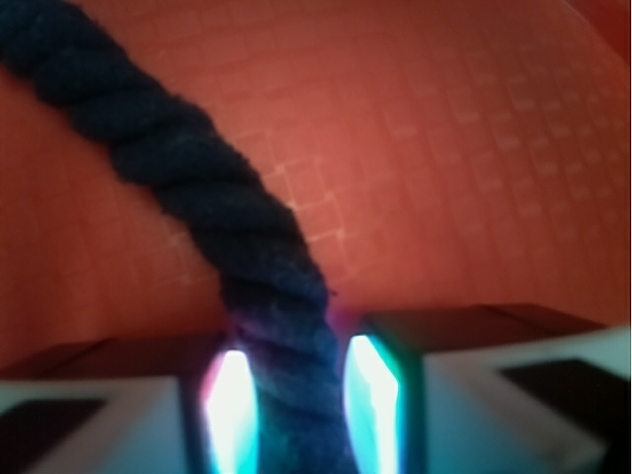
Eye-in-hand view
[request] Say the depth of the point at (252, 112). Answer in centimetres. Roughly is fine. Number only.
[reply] 9
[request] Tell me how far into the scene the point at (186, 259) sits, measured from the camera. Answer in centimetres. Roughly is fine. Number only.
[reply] 8
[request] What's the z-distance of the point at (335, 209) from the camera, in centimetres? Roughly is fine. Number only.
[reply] 9
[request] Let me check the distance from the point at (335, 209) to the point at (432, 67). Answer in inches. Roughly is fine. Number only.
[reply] 2
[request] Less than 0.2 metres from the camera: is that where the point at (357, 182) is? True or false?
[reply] true
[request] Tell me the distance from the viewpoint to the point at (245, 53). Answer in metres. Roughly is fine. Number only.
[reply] 0.09
